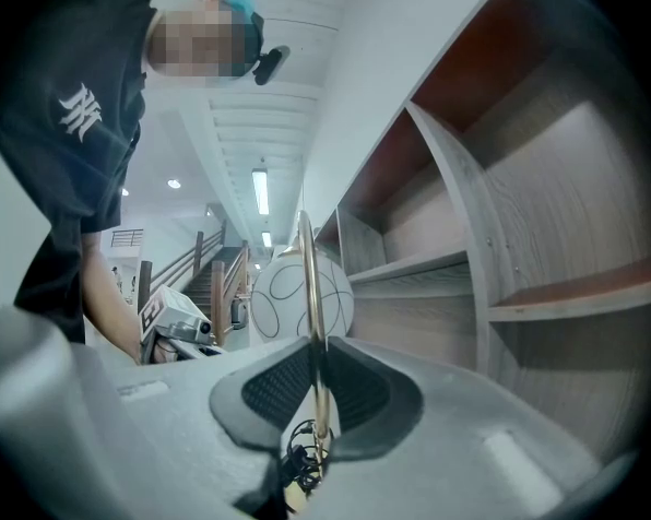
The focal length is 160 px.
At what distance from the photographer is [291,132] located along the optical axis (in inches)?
67.06

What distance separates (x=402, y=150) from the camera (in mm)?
258

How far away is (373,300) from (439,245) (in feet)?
0.932

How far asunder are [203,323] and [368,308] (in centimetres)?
46.7

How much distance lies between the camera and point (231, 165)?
2054 millimetres

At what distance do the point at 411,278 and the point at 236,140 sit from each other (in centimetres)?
243.1

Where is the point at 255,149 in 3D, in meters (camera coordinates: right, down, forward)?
(-0.948, -1.496, 1.862)

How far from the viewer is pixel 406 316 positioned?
364mm

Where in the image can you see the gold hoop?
(310, 292)

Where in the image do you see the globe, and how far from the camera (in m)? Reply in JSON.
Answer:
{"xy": [282, 296], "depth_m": 0.149}

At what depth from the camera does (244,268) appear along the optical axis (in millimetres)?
4356

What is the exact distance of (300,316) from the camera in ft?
0.467

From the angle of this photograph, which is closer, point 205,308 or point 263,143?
point 263,143

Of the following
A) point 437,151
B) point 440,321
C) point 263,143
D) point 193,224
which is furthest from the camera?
point 193,224

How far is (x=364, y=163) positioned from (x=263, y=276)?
0.290 m

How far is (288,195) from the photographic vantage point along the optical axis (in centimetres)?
302.2

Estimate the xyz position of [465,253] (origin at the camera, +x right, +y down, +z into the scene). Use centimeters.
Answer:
(14.2, -0.5, 13.9)

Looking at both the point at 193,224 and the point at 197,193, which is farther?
the point at 193,224

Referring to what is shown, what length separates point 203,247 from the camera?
427.4 cm
